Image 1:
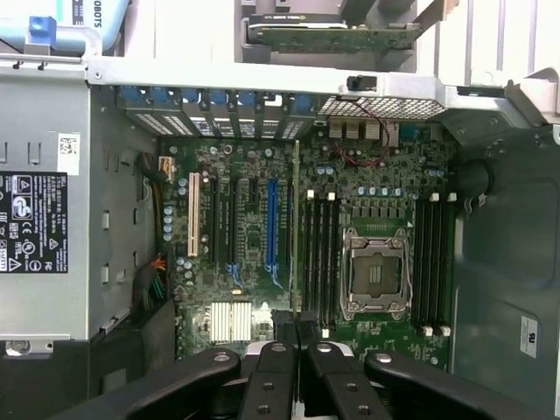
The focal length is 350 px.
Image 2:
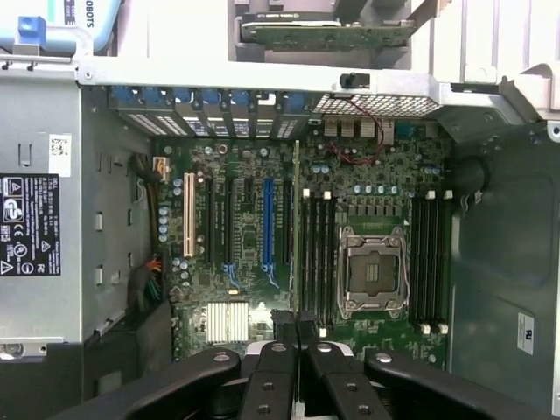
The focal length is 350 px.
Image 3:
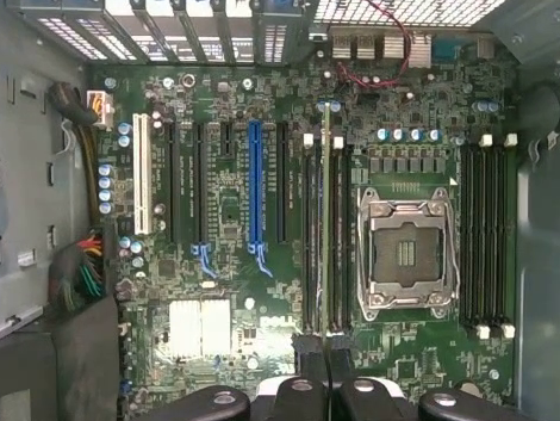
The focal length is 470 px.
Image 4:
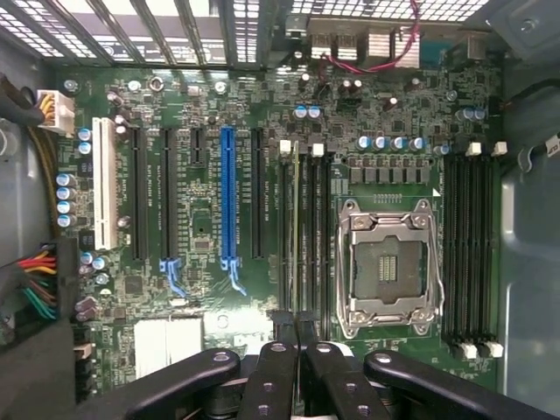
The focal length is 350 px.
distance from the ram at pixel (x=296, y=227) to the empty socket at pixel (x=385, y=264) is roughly 72 mm
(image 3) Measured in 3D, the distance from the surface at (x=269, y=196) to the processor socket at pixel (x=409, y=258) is 118 mm.
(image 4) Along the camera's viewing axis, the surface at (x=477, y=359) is 267 mm out.
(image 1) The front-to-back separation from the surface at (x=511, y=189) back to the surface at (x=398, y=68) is 90 mm.
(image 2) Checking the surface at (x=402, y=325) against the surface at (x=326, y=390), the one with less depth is the surface at (x=326, y=390).
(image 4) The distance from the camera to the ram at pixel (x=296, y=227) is 245 mm.
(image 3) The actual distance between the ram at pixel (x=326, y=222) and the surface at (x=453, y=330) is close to 136 mm.
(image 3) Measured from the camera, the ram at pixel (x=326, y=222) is 352 mm away.
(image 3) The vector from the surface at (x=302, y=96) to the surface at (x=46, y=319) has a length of 226 mm.
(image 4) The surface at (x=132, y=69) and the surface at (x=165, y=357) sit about 199 mm from each other.
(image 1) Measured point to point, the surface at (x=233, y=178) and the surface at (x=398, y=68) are 227 mm apart.
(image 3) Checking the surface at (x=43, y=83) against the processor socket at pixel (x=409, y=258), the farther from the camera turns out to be the processor socket at pixel (x=409, y=258).
